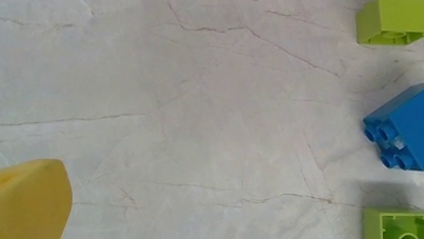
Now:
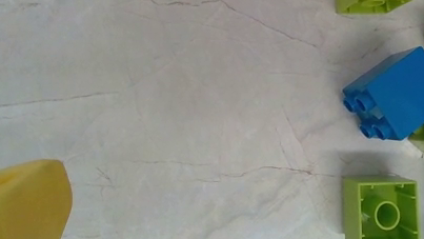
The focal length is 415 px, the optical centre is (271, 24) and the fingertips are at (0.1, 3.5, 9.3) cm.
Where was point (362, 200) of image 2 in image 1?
[384, 231]
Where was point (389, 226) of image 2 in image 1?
out of view
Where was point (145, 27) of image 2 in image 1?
[173, 51]
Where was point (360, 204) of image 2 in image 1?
[382, 235]
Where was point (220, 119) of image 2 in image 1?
[243, 144]
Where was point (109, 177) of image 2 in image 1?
[133, 198]
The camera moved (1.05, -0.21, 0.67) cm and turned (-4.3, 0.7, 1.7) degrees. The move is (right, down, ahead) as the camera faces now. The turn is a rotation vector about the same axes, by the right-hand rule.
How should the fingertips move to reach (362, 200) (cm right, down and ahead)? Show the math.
In image 1: (384, 231)
Lens distortion: small
With the camera's turn undone = (384, 231) rotated by (4.3, -0.7, -1.7) degrees = (380, 190)
Parallax in x = 380 - 362 = 18 px
Pixels from centre = 380 - 271 = 109 px
Depth = (focal length * move right - pixels from centre * move ahead) / parallax = (415 * 1.05 - 109 * 0.67) / 18 = (435.75 - 73.03) / 18 = 362.72 / 18 = 20.2 cm
Right of the camera = (x - centre x) * depth / focal length = (362 - 271) * 20.2 / 415 = 4.4 cm
Down from the camera = (y - centre y) * depth / focal length = (200 - 24) * 20.2 / 415 = 8.6 cm
From the fingertips = (right, down, depth) - fingertips = (4.4, 8.6, 20.2) - (0.1, 3.5, 9.3) = (4.3, 5.1, 10.9) cm
Between the fingers? no
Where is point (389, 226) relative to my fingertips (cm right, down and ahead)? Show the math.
In image 1: out of view, so can't triangulate
Depth ≈ 19.7 cm
Right of the camera = (x - centre x) * depth / focal length = (389 - 271) * 19.7 / 415 = 5.6 cm
Down from the camera = (y - centre y) * depth / focal length = (226 - 24) * 19.7 / 415 = 9.6 cm
From the fingertips = (right, down, depth) - fingertips = (5.6, 9.6, 19.7) - (0.1, 3.5, 9.3) = (5.5, 6.1, 10.4) cm
Between the fingers? no
